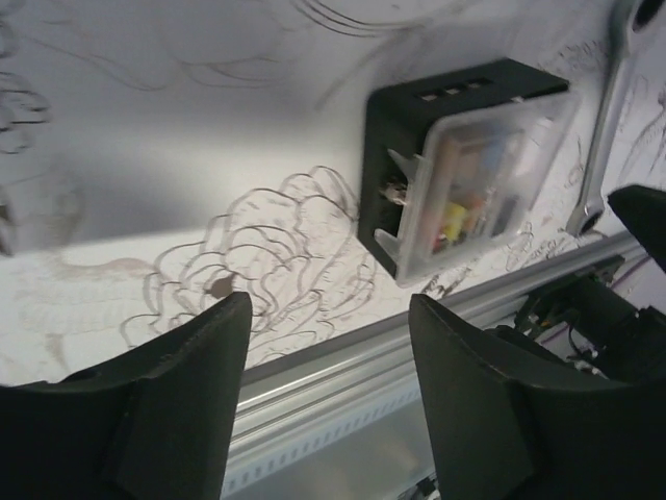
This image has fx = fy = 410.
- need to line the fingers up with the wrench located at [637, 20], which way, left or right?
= right
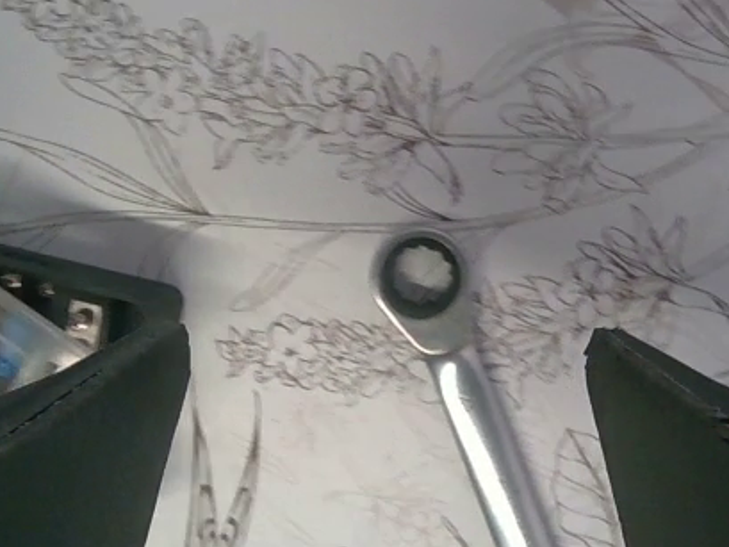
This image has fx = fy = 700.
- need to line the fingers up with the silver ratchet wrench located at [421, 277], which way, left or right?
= right
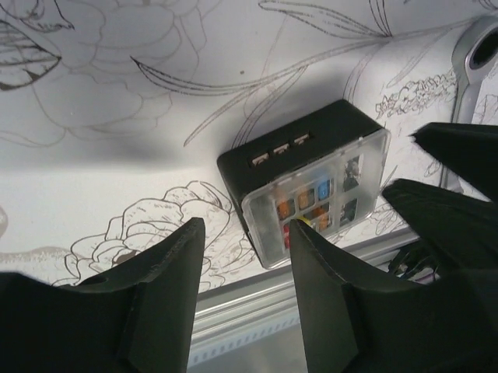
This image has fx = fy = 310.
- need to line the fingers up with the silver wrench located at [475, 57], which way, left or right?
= right
